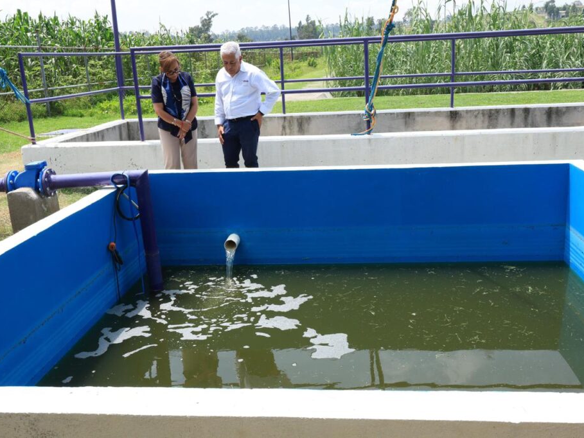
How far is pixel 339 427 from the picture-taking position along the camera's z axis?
1.91 m

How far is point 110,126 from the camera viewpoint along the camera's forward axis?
9075 millimetres

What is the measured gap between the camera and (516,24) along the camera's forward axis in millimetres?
16189

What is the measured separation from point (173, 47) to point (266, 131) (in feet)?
7.41

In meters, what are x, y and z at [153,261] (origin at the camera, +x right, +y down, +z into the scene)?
(-1.10, 0.34, 4.94)

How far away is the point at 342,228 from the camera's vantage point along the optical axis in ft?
17.3

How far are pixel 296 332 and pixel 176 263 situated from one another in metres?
1.74

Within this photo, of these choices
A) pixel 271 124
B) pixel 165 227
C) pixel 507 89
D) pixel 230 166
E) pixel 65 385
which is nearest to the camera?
pixel 65 385

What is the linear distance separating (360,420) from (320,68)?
31645 mm

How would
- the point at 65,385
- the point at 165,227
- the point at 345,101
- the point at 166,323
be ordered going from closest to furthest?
the point at 65,385
the point at 166,323
the point at 165,227
the point at 345,101

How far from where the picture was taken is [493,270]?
5083mm

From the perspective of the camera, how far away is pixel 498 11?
1543 centimetres

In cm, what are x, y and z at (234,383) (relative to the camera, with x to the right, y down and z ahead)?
(-33, 95, 359)

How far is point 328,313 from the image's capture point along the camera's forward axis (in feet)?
14.5

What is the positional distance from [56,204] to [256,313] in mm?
2259

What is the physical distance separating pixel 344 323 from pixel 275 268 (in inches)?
47.9

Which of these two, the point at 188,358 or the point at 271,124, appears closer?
the point at 188,358

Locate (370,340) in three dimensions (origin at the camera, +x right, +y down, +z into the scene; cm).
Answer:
(51, 78, 400)

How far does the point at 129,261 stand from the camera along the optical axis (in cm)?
516

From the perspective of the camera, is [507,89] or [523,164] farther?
[507,89]

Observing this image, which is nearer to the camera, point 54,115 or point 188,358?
point 188,358

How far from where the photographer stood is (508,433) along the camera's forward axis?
185 cm

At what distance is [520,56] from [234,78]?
38.1 ft
